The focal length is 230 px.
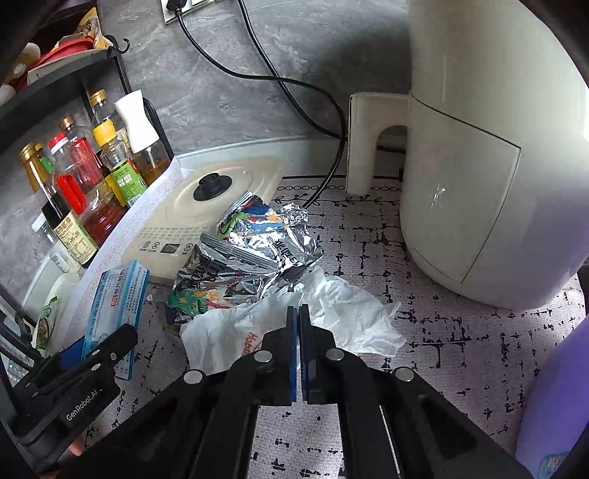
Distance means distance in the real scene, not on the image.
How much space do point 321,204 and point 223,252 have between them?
0.490 feet

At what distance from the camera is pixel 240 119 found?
0.295 meters

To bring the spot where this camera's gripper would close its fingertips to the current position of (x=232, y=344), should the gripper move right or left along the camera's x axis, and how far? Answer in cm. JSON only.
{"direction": "left", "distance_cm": 4.2}

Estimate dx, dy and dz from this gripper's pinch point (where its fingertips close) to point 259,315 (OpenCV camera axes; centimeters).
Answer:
(-2.5, 0.6, 1.9)

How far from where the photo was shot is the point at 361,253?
0.674 feet

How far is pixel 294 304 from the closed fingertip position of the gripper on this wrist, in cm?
2.2

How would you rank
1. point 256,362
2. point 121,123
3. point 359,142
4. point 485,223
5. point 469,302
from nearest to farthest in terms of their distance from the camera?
point 256,362 → point 485,223 → point 469,302 → point 359,142 → point 121,123

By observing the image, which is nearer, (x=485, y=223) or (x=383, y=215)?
(x=485, y=223)

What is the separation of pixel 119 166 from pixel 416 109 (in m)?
0.377

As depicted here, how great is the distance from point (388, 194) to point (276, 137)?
18.3 centimetres

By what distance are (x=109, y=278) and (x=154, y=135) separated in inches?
9.93

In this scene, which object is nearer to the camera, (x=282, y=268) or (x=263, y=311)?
(x=263, y=311)

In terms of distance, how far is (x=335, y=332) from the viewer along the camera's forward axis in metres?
0.145

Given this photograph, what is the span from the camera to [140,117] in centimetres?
24.5

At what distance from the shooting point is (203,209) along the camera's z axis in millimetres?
253

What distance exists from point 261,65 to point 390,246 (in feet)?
0.918

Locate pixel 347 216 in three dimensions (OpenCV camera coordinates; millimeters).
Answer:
(59, -40, 244)

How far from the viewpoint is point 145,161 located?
0.289m

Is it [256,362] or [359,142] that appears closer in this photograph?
[256,362]

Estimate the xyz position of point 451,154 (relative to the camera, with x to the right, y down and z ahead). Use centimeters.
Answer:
(9.0, -5.6, 9.8)

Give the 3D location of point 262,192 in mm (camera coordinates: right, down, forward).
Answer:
(-36, -68, 250)

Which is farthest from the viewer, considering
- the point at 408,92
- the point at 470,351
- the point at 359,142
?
the point at 408,92

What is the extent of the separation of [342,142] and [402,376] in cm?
20.8

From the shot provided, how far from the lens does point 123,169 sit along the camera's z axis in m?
0.256

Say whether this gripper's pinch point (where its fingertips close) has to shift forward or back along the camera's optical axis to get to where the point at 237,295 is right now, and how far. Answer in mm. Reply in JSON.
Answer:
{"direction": "forward", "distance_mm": 27}

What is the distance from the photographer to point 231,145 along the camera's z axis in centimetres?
33.0

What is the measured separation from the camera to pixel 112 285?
6.02 inches
